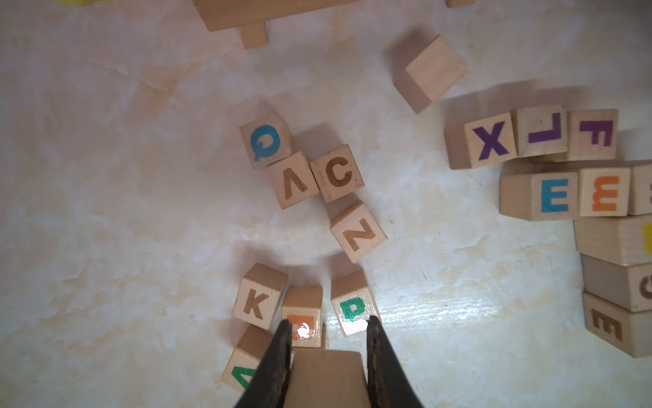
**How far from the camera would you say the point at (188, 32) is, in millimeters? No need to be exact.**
184 mm.

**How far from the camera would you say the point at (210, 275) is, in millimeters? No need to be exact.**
199 mm.

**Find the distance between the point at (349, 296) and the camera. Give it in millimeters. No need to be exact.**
162 mm.

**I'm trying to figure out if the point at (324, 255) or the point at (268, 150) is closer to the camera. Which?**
The point at (268, 150).

